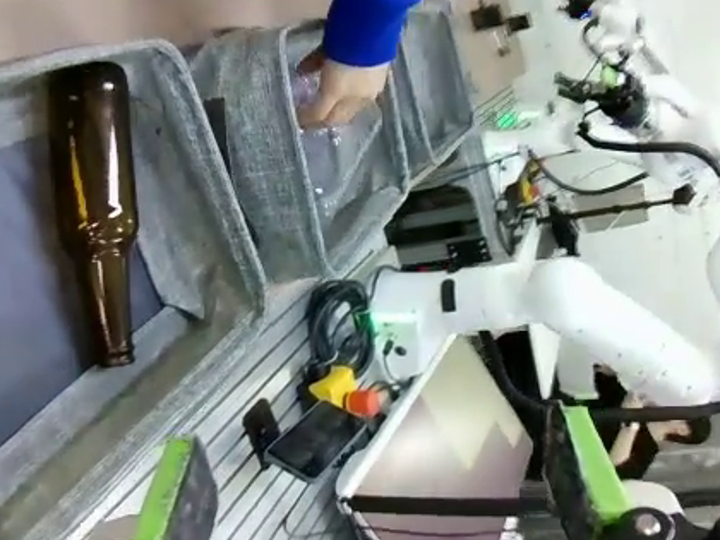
1. Tell me the distance from the camera to the spot at (251, 477).
A) 29.8 inches
B) 14.8 inches
A)
2. Which object has the greater depth, the spot at (441, 323) or the spot at (144, 126)?
A) the spot at (144, 126)
B) the spot at (441, 323)
B)
3. Which is closer: the spot at (162, 55), the spot at (223, 143)?
A) the spot at (223, 143)
B) the spot at (162, 55)
B)
